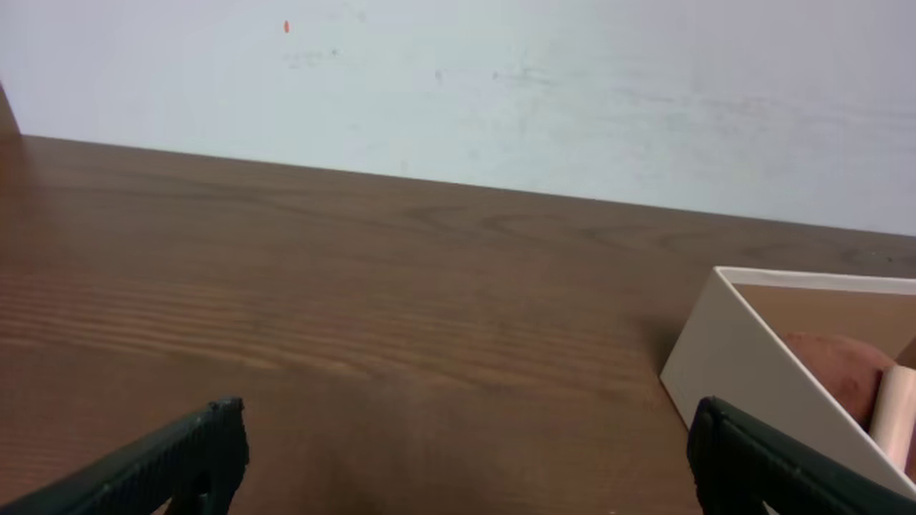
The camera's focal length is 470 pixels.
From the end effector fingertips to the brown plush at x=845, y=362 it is 26 centimeters.
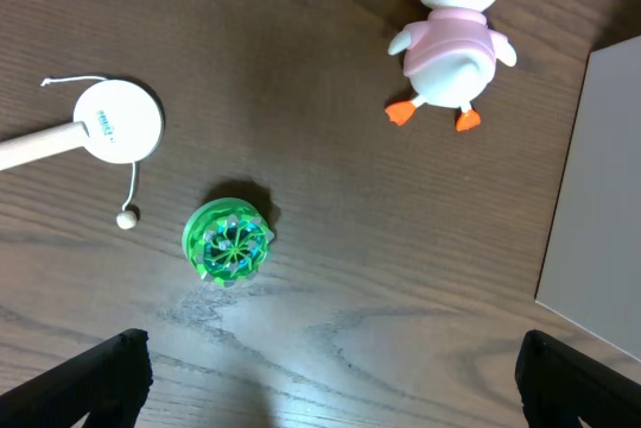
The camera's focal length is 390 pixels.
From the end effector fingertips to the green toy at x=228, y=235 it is 15 centimeters.
